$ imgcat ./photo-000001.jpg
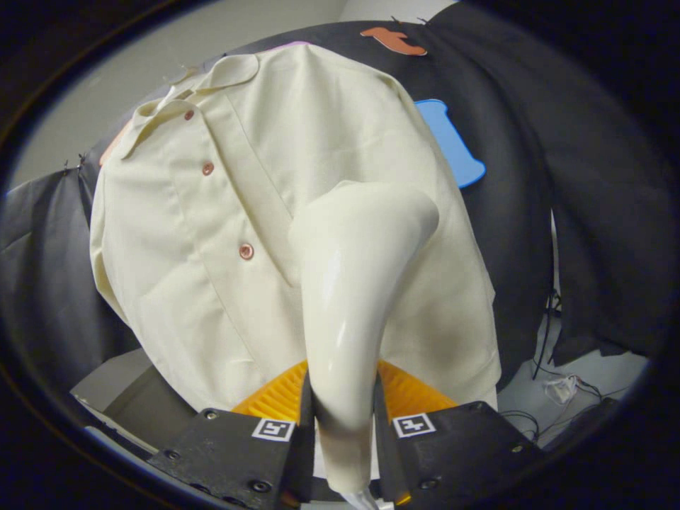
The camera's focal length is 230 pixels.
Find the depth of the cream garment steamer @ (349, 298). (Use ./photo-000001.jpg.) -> About 4.1 in
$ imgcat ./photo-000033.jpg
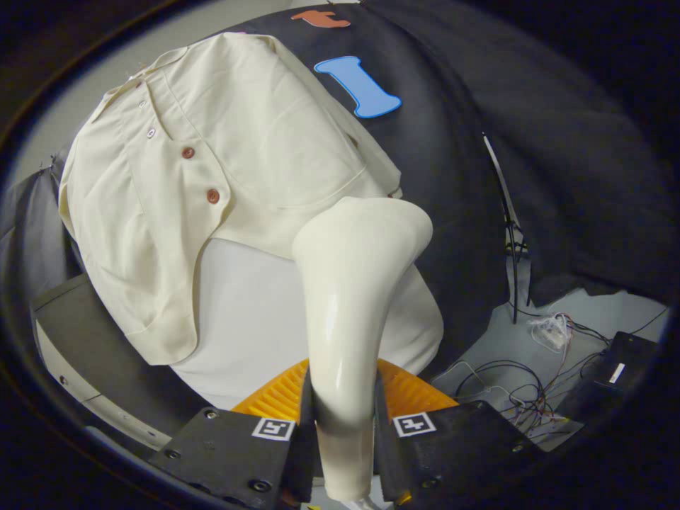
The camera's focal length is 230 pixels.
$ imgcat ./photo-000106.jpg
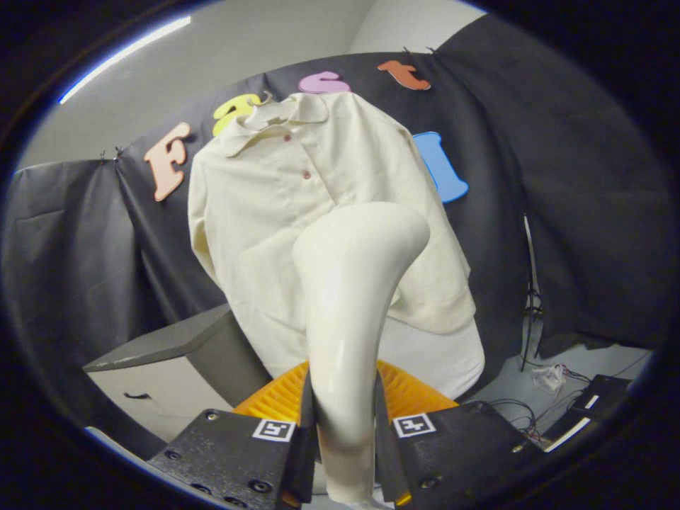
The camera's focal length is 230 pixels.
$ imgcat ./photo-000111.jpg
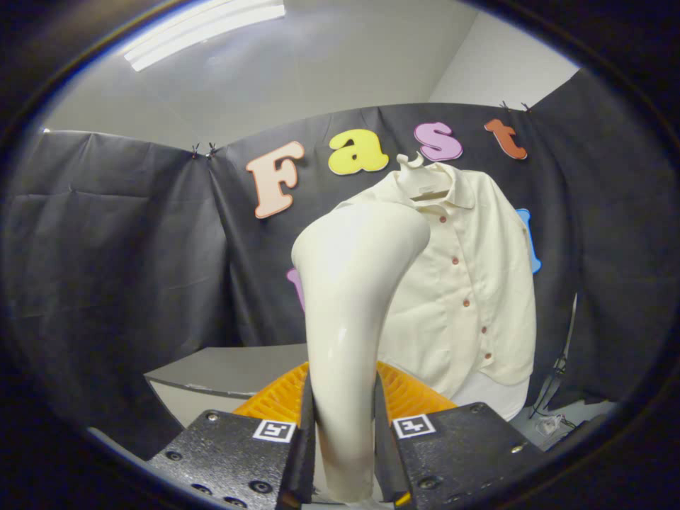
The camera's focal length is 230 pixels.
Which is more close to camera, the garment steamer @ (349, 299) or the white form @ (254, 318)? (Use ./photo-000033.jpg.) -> The garment steamer
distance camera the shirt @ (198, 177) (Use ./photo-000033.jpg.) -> About 7.3 in
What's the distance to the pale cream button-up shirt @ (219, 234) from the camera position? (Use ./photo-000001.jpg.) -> About 6.5 in
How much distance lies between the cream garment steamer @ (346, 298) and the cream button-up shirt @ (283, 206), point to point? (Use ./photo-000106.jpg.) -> About 11.2 in
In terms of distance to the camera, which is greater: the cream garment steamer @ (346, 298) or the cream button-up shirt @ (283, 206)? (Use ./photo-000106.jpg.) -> The cream button-up shirt
